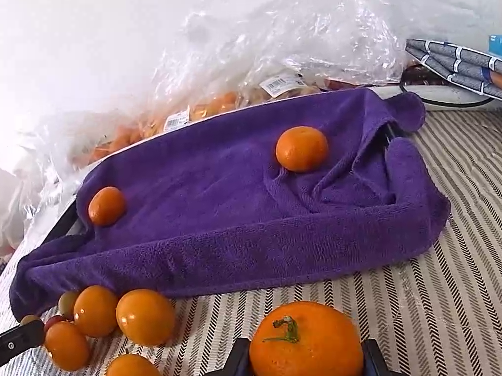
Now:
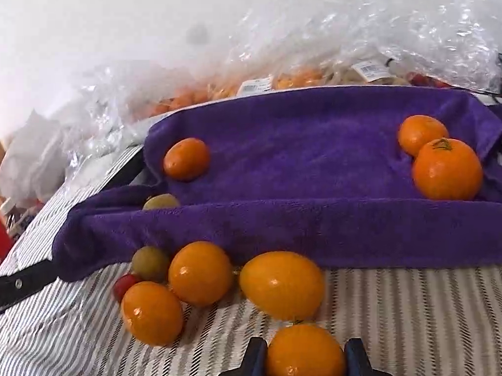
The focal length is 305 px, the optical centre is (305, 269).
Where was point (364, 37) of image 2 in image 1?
[272, 52]
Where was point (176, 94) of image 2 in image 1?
[113, 136]
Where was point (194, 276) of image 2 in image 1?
[93, 314]
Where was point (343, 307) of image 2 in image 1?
[197, 331]
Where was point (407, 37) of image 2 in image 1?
[314, 43]
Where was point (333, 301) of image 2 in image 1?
[190, 327]
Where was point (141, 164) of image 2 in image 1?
[75, 214]
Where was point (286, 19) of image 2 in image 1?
[200, 48]
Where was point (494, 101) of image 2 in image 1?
[400, 92]
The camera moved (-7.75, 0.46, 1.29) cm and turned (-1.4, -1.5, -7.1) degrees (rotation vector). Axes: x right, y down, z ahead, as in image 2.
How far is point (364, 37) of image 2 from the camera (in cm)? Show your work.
Same point in image 1: (272, 52)
Lens distortion: too large to triangulate
Depth ≈ 30.7 cm
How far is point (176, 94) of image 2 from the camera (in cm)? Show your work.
Same point in image 1: (113, 136)
Lens distortion: too large to triangulate
Depth ≈ 38.4 cm
